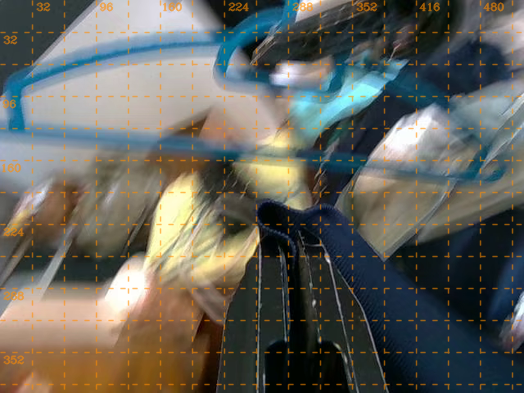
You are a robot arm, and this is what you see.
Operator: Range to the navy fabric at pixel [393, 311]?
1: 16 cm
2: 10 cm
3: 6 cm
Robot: 2: 10 cm
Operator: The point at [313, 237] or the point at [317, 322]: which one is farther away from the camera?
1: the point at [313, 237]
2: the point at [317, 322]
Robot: 1: the point at [313, 237]
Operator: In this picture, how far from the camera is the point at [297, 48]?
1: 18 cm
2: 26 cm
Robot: 1: 18 cm
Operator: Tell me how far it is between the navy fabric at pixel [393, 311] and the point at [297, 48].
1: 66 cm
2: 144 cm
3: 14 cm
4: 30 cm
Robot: 3: 14 cm
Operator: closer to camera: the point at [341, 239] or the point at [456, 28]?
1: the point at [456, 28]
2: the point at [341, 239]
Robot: 2: the point at [341, 239]
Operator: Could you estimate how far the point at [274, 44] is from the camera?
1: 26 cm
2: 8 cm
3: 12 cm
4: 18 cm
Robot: 4: 18 cm
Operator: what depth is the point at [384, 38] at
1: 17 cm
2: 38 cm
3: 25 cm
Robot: 1: 17 cm
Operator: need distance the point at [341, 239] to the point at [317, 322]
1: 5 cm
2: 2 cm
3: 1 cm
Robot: 1: 5 cm
